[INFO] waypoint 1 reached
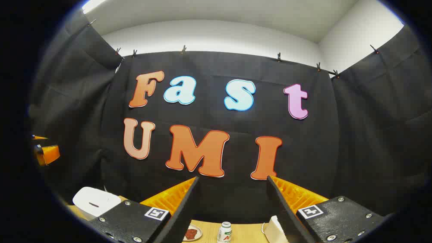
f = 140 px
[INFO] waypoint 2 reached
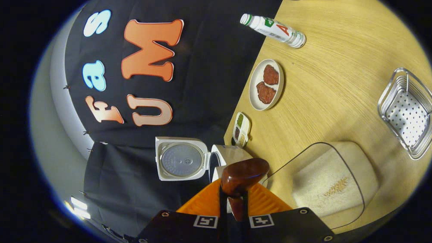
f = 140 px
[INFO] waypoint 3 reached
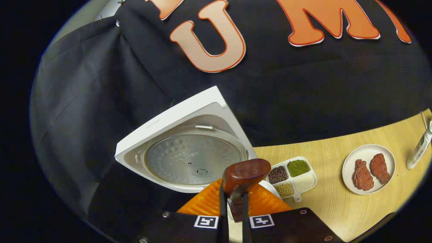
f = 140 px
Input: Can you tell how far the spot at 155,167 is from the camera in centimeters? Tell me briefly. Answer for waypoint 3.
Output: 25.6 cm or so.
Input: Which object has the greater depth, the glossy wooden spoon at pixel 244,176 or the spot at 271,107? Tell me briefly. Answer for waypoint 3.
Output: Looks like the spot at 271,107.
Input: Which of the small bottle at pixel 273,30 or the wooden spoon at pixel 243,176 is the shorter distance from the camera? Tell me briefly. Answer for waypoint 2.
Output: It looks like the wooden spoon is nearer.
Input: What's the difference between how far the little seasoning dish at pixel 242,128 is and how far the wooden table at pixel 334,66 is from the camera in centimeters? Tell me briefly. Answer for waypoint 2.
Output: Depth difference is 50.4 cm.
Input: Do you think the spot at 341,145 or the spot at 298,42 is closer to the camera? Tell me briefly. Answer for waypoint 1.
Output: The spot at 341,145 is nearer.
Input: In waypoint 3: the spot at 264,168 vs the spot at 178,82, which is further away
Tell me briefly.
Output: That's the spot at 178,82.
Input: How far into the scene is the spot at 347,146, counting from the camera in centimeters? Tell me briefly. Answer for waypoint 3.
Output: Close to 32.6 cm.
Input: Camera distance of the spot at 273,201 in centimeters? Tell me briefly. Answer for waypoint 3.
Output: Depth: 8.6 cm.
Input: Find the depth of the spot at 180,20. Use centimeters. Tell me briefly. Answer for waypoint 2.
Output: Depth: 44.4 cm.
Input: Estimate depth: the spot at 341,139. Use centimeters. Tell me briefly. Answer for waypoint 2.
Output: Maybe 18.6 cm.
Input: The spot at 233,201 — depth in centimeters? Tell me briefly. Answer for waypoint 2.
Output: 10.5 cm, roughly.
